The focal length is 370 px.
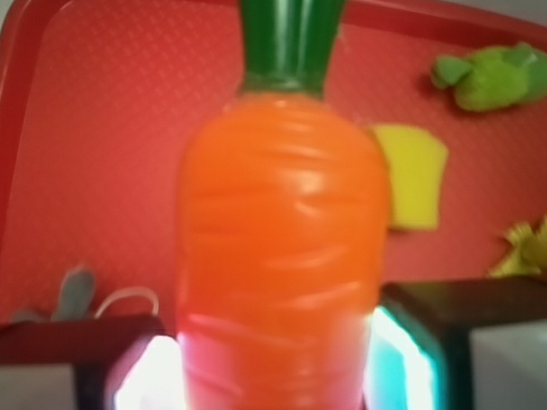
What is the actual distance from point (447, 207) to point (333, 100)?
9.3cm

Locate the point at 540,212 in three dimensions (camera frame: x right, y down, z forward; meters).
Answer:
(0.167, 0.004, 0.222)

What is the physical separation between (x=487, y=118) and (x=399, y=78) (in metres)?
0.060

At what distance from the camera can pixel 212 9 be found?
0.217 metres

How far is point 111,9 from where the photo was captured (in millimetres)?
213

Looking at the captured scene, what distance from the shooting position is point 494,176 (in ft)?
0.727

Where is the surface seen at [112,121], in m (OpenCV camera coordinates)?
(-0.091, -0.047, 0.208)

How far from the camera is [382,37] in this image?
8.81 inches

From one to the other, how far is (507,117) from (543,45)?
55 millimetres

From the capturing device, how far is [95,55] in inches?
8.27

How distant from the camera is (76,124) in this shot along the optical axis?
0.676 ft

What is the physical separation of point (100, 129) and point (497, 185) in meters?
0.237

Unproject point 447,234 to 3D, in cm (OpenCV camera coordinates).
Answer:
(10.3, 1.7, 21.6)

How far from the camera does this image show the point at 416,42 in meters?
0.226

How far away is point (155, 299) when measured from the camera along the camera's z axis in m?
0.201

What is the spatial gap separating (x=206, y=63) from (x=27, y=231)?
13.9cm

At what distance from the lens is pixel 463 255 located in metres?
0.216

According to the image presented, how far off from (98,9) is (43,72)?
0.049 m
